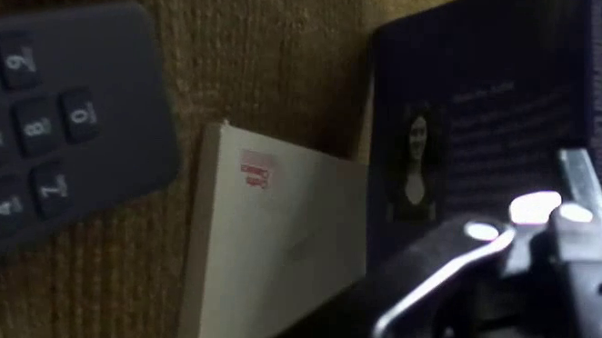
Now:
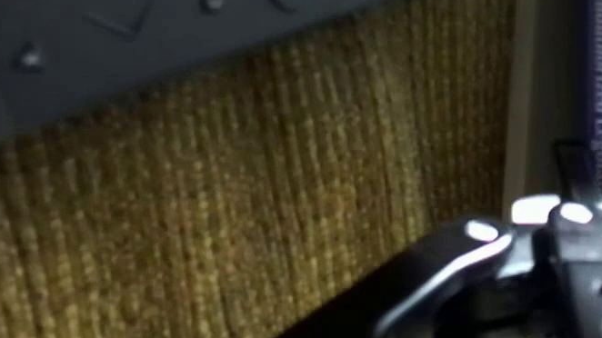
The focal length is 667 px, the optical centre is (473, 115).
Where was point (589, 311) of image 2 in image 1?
on the gripper
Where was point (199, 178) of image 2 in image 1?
out of view
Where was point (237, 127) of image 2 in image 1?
out of view
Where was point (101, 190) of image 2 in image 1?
out of view
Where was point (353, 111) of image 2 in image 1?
out of view
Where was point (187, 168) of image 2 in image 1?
out of view
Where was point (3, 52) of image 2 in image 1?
out of view
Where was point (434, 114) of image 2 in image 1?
out of view
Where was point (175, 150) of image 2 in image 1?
out of view
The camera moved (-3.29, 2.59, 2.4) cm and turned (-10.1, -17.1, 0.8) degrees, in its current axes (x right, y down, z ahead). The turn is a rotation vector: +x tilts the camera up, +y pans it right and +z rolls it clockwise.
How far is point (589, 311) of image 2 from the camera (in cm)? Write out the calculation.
In image 1: it moves with the camera, so can't triangulate
Depth by eye ≈ 9.2 cm
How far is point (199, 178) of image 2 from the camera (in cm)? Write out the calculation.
In image 1: out of view, so can't triangulate
Depth by eye ≈ 12.3 cm
